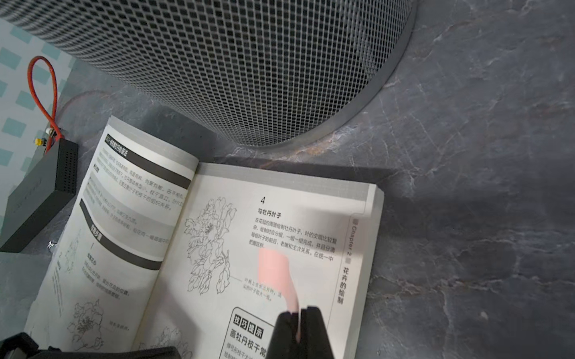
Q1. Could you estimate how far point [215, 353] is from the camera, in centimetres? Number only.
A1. 19

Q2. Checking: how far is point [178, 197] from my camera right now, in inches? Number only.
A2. 9

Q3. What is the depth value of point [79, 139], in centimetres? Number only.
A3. 47

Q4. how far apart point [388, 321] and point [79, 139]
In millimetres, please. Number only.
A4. 536

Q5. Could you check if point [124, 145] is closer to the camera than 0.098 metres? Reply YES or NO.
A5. NO

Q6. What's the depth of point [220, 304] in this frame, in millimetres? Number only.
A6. 199

